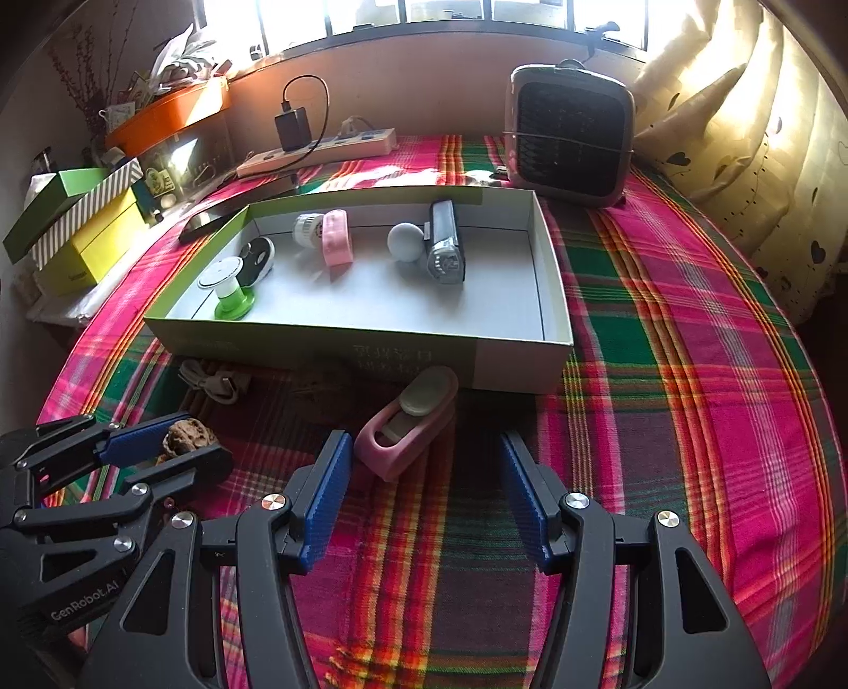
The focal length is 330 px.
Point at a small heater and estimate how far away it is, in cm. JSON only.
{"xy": [570, 118], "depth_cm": 20.0}
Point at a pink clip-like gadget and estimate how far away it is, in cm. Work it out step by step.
Position in the image: (411, 422)
Edge pixels: (367, 466), (455, 374)
Apparent size = √((455 − 367)² + (466 − 374)²) = 127 px
Actual size ≈ 5.0 cm
Distance = focal length × actual size / apparent size = 330 × 5.0 / 127 = 13.0 cm
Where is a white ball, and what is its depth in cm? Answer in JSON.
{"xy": [404, 243], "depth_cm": 20.0}
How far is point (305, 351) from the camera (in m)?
0.14
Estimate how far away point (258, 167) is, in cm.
40.4
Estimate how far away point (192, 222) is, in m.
0.31
